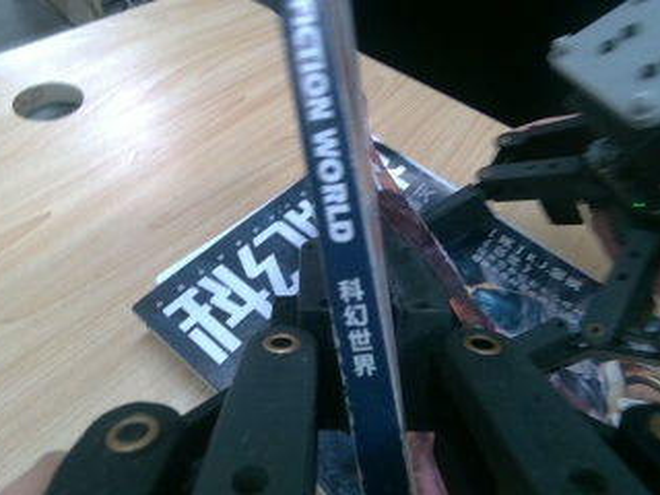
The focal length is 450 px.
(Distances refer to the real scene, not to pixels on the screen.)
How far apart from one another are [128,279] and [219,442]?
0.720ft

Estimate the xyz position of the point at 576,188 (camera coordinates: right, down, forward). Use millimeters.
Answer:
(112, -27, 209)

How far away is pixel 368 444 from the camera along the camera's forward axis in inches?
2.62

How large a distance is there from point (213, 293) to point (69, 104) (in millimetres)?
233

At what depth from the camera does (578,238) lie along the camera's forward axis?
31.7cm

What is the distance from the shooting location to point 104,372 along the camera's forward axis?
0.214 meters

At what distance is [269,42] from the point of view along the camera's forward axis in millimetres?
429

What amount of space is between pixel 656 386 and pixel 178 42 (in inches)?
17.29

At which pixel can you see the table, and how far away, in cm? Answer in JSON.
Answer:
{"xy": [5, 229], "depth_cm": 25.6}

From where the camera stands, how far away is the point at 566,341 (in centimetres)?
17.2

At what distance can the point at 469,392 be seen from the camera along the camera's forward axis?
6.3 centimetres

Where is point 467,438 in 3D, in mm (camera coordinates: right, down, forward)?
(20, 28, 66)

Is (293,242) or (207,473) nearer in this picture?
(207,473)

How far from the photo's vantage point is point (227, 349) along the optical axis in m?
0.203

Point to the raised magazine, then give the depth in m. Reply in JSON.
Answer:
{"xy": [333, 196], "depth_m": 0.060}

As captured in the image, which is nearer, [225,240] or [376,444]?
[376,444]

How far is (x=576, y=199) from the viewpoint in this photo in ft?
0.695

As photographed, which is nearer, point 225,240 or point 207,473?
point 207,473

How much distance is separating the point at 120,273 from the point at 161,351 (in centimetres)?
5.6
